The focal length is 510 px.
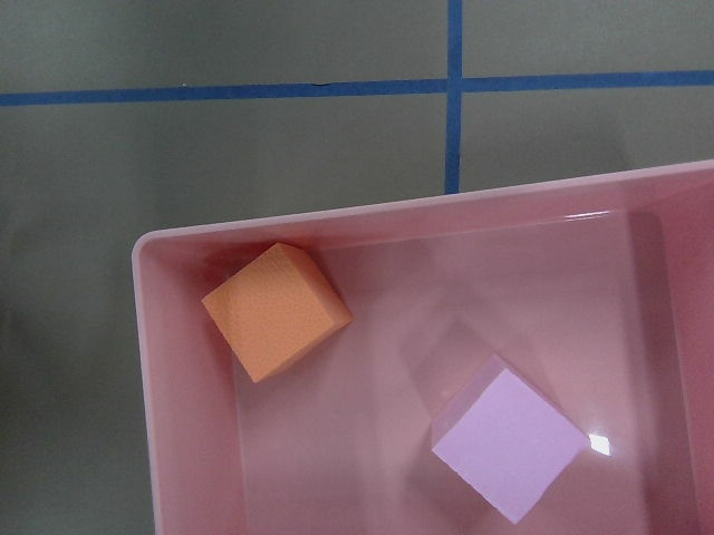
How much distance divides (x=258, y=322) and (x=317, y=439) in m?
0.11

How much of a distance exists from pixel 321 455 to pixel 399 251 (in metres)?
0.15

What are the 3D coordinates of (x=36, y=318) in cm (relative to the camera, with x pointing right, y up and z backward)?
(-25.6, -4.2, -40.9)

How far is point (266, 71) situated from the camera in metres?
0.39

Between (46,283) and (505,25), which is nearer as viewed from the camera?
(505,25)

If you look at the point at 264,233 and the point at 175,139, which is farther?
the point at 175,139

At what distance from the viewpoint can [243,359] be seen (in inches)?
12.34

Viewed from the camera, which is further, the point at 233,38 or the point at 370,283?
the point at 233,38

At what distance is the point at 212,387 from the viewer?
348 mm

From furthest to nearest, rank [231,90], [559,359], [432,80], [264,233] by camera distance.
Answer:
[231,90], [432,80], [559,359], [264,233]

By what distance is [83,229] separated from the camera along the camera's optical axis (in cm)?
40.5

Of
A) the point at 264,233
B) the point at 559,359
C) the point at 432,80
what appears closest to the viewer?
the point at 264,233

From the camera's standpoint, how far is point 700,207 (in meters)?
0.30

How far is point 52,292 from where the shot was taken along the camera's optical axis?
1.337 feet

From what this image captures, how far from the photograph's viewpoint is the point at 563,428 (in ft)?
0.93

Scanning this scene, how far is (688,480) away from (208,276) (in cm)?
34.5

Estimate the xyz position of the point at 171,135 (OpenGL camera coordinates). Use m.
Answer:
(-0.143, 0.100, -0.395)

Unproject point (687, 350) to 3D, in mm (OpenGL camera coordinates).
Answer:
(209, -54, -325)

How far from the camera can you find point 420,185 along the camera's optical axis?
364mm

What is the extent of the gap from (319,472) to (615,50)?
355 mm

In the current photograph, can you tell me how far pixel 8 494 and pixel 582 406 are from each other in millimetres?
443

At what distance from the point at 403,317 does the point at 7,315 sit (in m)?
0.32

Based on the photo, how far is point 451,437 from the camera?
11.56 inches
